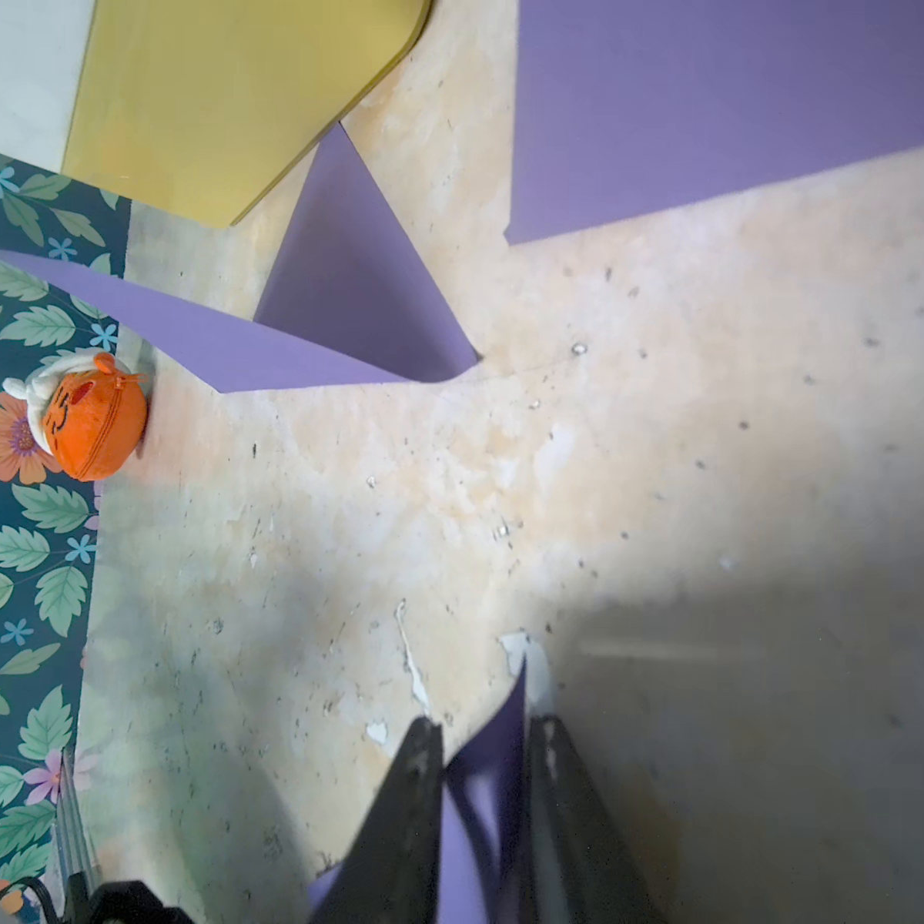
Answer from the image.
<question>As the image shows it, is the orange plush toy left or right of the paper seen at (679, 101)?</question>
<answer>left</answer>
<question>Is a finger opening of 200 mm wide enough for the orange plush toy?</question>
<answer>yes</answer>
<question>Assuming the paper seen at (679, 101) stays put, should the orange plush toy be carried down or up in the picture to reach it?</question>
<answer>up</answer>
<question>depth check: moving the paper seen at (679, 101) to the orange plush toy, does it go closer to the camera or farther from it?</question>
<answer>farther</answer>
